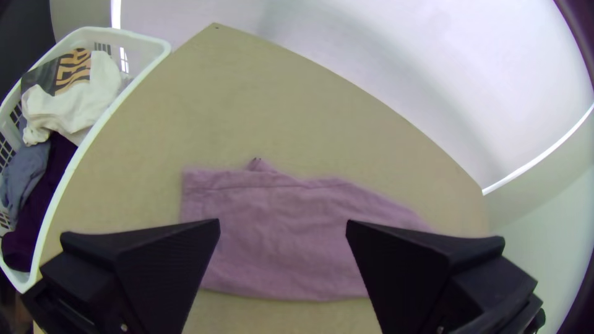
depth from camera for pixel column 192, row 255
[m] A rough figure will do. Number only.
0.08
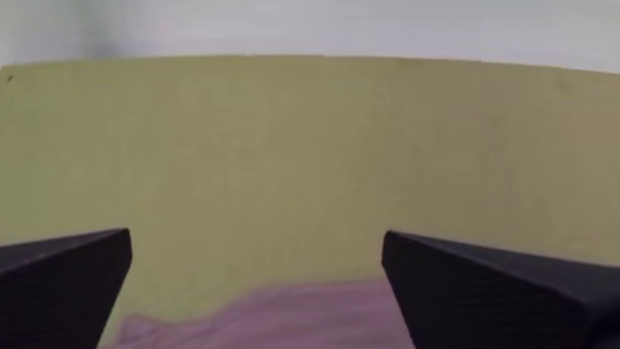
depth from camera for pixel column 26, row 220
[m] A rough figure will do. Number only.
0.40
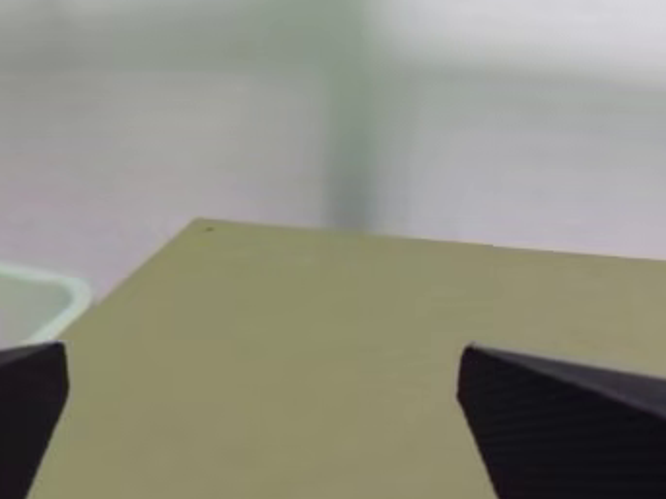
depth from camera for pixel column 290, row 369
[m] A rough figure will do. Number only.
0.38
